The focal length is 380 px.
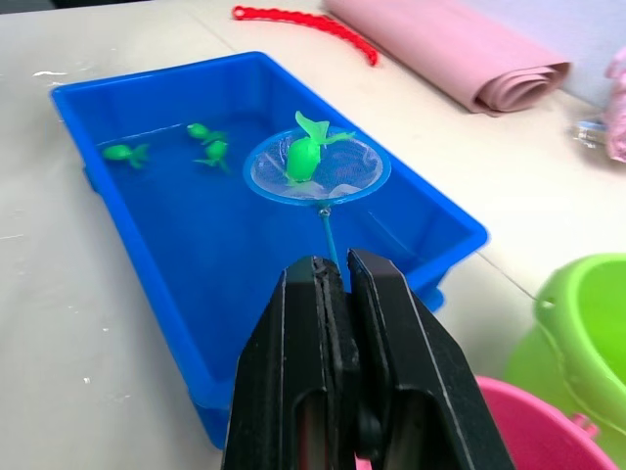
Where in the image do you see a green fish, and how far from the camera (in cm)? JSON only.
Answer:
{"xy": [304, 152], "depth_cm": 20.0}

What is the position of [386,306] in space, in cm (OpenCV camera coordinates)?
(1.3, 1.3, 6.6)

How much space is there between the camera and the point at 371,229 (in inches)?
12.30

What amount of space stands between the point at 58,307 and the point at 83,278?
0.027 m

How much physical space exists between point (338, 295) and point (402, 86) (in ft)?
1.729

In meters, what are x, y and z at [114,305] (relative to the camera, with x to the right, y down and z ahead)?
(-0.145, 0.053, 0.277)

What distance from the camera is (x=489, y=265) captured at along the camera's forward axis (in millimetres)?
316

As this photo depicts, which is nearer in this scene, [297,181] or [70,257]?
[297,181]

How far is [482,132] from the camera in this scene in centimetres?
47.9

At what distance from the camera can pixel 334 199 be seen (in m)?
0.189

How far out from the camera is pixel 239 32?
2.000 feet

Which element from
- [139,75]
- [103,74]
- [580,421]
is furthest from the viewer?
[103,74]

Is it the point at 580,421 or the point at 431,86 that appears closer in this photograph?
the point at 580,421

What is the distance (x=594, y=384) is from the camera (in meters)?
0.161

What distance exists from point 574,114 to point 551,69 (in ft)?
0.234

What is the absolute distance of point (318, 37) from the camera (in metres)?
0.623

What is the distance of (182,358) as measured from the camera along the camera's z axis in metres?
0.175

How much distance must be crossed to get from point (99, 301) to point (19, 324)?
0.052 m
